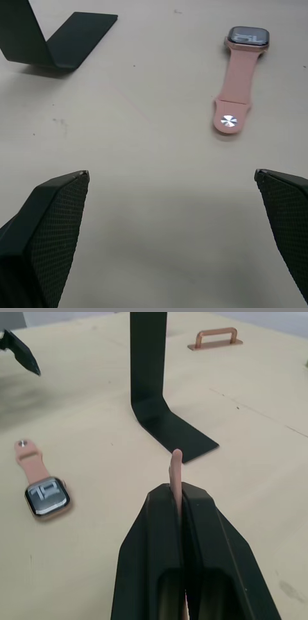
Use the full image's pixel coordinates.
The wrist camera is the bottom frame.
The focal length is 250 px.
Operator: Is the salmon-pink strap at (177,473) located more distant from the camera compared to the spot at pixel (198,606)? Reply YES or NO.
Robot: YES
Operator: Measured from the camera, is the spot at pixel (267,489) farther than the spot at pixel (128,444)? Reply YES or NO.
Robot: NO
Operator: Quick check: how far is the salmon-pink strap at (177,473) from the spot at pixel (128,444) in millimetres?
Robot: 215 mm
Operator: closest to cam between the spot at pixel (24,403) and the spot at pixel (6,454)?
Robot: the spot at pixel (6,454)
